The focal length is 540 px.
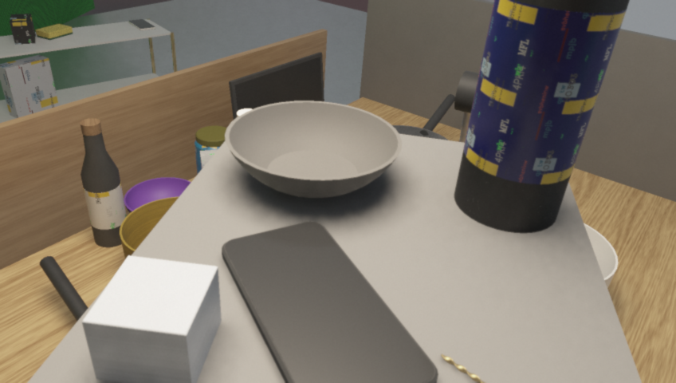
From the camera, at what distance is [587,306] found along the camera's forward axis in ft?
1.046

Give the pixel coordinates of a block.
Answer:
(154, 321)

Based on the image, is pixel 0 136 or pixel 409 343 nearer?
pixel 409 343

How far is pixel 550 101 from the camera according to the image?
32.7 centimetres

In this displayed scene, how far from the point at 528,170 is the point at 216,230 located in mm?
207

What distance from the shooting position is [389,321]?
28.6cm

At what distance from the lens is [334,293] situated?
30.2 cm

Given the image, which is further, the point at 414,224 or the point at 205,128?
the point at 205,128

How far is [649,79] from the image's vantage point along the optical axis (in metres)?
1.176

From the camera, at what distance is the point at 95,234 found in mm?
965

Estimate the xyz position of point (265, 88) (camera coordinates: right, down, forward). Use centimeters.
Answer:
(-16.7, -23.6, 124.2)

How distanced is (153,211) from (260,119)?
22.47 inches

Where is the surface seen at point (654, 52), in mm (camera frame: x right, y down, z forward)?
(668, -294, 1151)

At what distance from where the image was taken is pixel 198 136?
41.70 inches

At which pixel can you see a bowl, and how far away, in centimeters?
(312, 147), 45.6 centimeters

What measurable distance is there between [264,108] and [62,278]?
1.755 feet

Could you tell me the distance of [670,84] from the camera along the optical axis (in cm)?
115.6

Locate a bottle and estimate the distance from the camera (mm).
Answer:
(101,187), 908 mm

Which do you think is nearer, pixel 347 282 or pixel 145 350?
pixel 145 350

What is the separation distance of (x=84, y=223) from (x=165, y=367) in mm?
1074
